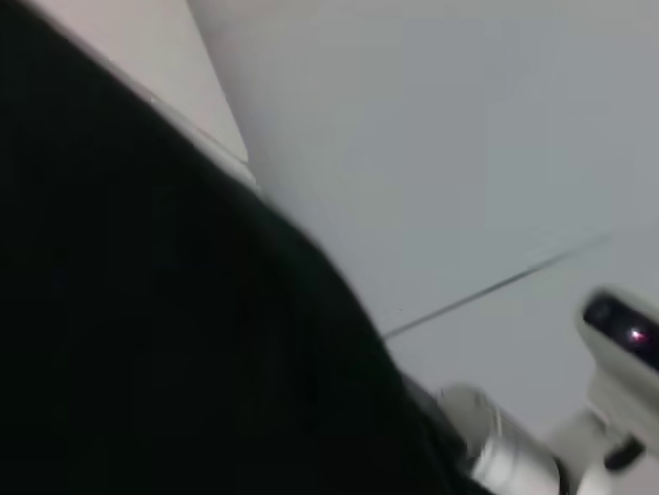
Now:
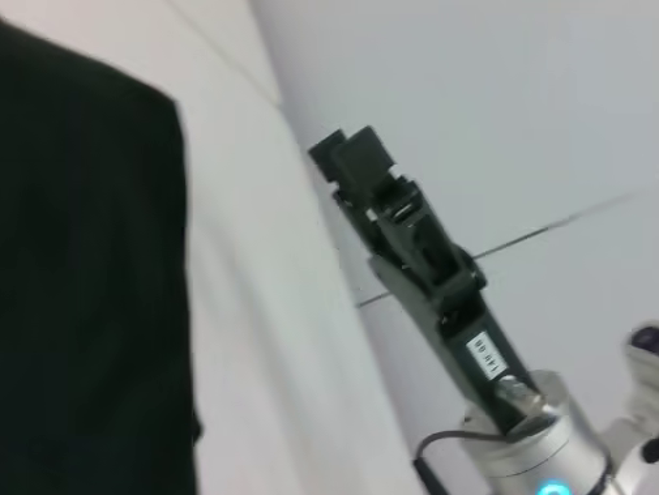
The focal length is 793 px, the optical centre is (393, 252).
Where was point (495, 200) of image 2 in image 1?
[460, 248]
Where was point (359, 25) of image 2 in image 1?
[317, 77]
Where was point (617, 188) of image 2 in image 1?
[582, 232]
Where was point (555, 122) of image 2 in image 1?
[516, 168]
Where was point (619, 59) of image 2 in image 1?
[576, 104]
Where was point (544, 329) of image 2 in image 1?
[516, 377]
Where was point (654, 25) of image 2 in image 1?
[609, 69]
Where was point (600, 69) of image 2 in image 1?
[559, 114]
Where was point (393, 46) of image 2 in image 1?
[352, 97]
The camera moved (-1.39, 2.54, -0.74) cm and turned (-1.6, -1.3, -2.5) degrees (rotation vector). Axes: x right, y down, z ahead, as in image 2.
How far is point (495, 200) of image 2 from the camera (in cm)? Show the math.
In image 1: (460, 248)
Lens distortion: small
Without the rotation = (460, 248) rotated by (1.6, 1.3, 2.5) degrees = (479, 229)
Shift in y = 229 − 200 = 29 px
Pixels from centre = 229 − 252 = -23 px
Depth = (focal length × move down − pixels from centre × move ahead) / shift = (793 × 2.54 − (-23) × (-0.74)) / 29 = (2014.22 − 17.02) / 29 = 1997.2 / 29 = 68.9 cm
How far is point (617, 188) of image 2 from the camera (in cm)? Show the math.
In image 1: (582, 232)
Lens distortion: small
Without the rotation = (582, 232) rotated by (1.6, 1.3, 2.5) degrees = (602, 218)
Shift in y = 218 − 188 = 30 px
Pixels from centre = 218 − 252 = -34 px
Depth = (focal length × move down − pixels from centre × move ahead) / shift = (793 × 2.54 − (-34) × (-0.74)) / 30 = (2014.22 − 25.16) / 30 = 1989.06 / 30 = 66.3 cm
